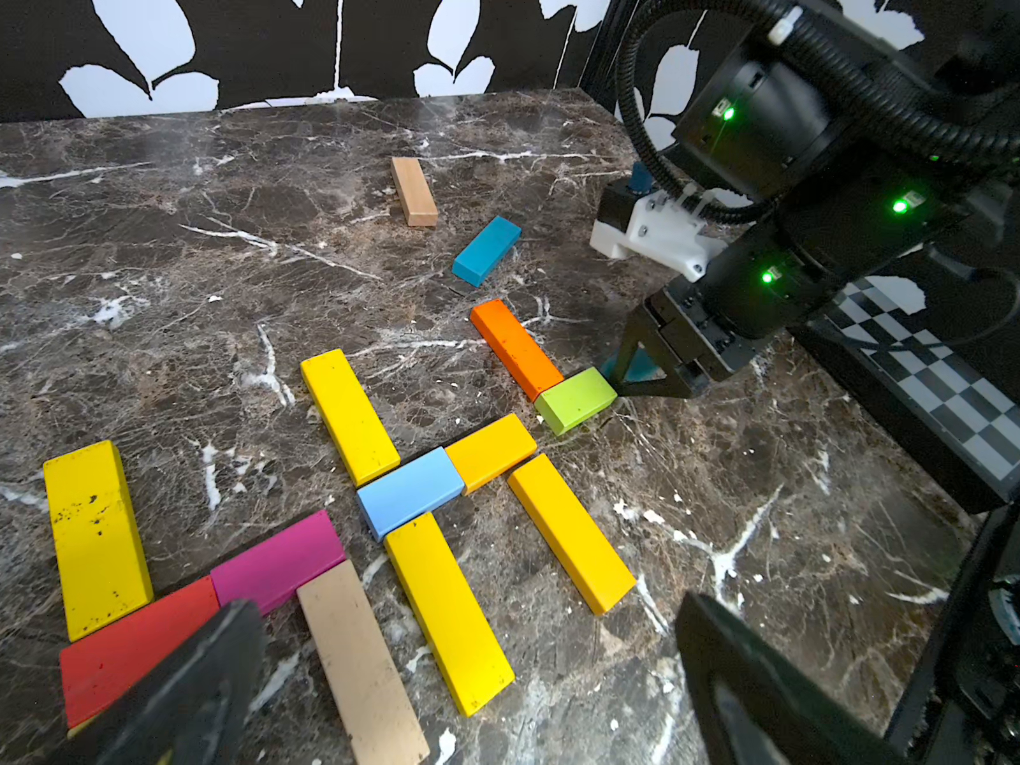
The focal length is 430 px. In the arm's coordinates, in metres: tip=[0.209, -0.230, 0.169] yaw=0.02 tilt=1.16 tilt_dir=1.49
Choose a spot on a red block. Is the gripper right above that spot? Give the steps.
Red block: pixel (110, 660)
Going straight down, the gripper lands at: (396, 682)
Gap right in the picture ≈ -0.125 m
Gap up in the picture ≈ 0.005 m
Picture right, in the arm's axes = (cos(yaw), sin(yaw)) = (cos(0.02), sin(0.02)) = (1.000, 0.020)
Picture up, in the arm's axes = (-sin(yaw), cos(yaw)) = (-0.020, 1.000)
Move = gap right × picture right + gap up × picture up = -0.125 × (1.000, 0.020) + 0.005 × (-0.020, 1.000) = (-0.125, 0.003) m
New position = tip + move = (0.209, -0.230) + (-0.125, 0.003) = (0.084, -0.227) m
Length of the move = √((-0.125)² + 0.003²) = 0.125 m
Lined up (within 0.02 m)? 0.125 ≥ 0.02, so no
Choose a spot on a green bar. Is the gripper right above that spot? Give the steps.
Green bar: pixel (582, 394)
Going straight down, the gripper lands at: (396, 682)
Gap right in the picture ≈ 0.127 m
Gap up in the picture ≈ 0.175 m
Picture right, in the arm's axes = (cos(yaw), sin(yaw)) = (cos(0.02), sin(0.02)) = (1.000, 0.020)
Picture up, in the arm's axes = (-sin(yaw), cos(yaw)) = (-0.020, 1.000)
Move = gap right × picture right + gap up × picture up = 0.127 × (1.000, 0.020) + 0.175 × (-0.020, 1.000) = (0.123, 0.178) m
New position = tip + move = (0.209, -0.230) + (0.123, 0.178) = (0.332, -0.052) m
Length of the move = √(0.123² + 0.178²) = 0.216 m
Lined up (within 0.02 m)? 0.216 ≥ 0.02, so no
